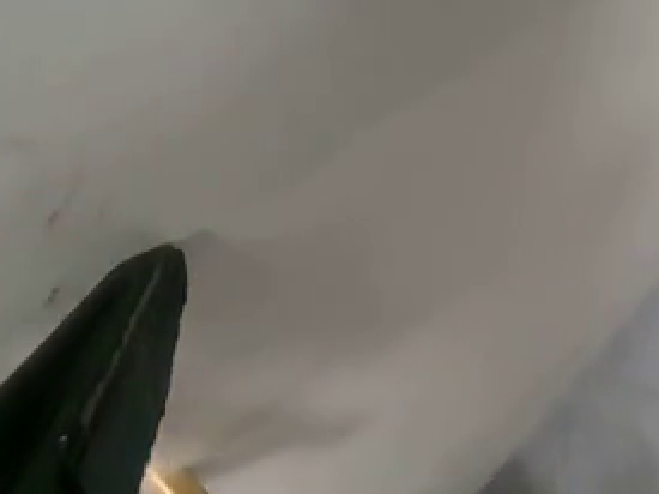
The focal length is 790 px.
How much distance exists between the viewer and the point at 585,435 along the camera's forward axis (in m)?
0.712

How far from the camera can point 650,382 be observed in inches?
27.61

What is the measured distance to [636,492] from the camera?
26.91 inches

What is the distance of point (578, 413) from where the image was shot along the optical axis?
720mm

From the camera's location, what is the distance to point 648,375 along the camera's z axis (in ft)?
2.307
